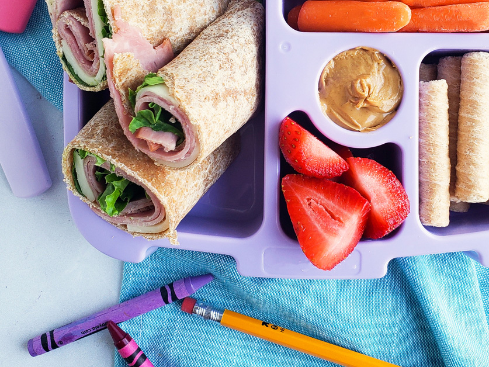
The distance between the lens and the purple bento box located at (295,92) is 30.5 centimetres.
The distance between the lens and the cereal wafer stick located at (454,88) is 31.7 centimetres.
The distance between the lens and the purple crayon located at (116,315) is 33.5 centimetres.
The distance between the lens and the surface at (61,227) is 34.6 centimetres.
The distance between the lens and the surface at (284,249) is 30.8 centimetres.
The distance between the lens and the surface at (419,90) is 31.2 centimetres.
